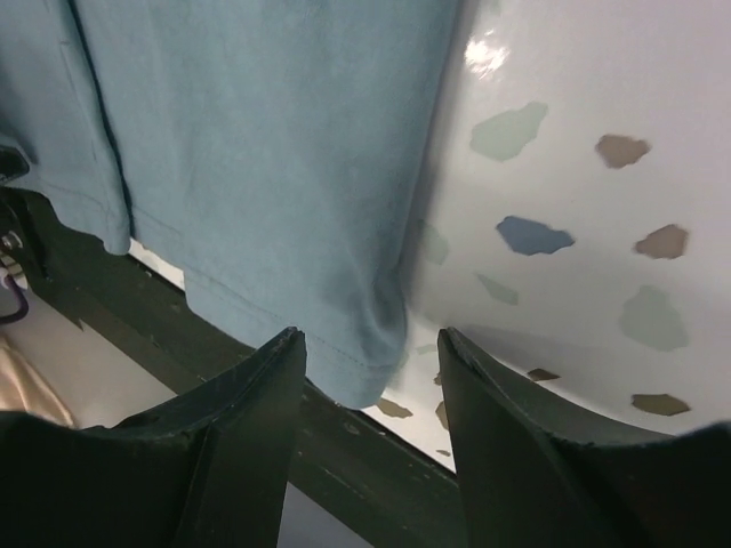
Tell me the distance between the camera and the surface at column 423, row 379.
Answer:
around 175 millimeters
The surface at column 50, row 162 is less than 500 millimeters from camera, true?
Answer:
yes
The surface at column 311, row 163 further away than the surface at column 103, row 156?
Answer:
no
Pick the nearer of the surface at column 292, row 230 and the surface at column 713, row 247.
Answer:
the surface at column 713, row 247
